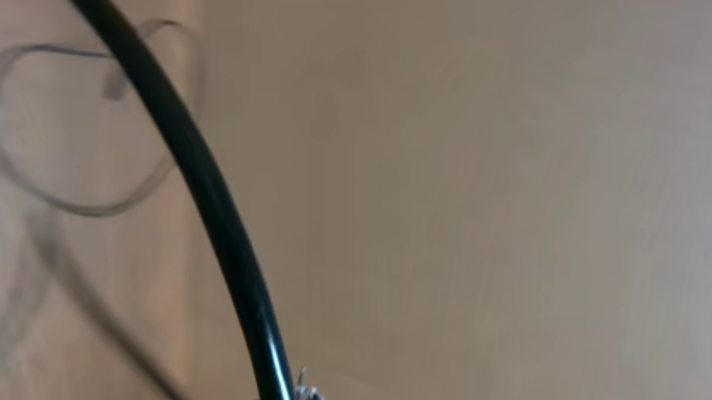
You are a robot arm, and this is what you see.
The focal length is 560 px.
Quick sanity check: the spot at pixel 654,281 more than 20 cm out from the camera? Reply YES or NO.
YES.

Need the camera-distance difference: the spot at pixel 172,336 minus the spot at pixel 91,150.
19.3 cm, approximately.

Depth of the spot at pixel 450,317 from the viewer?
Depth: 64.0 cm.

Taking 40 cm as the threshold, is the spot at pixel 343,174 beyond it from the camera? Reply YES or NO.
YES.

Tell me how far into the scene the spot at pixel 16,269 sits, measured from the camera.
Around 53.9 cm.

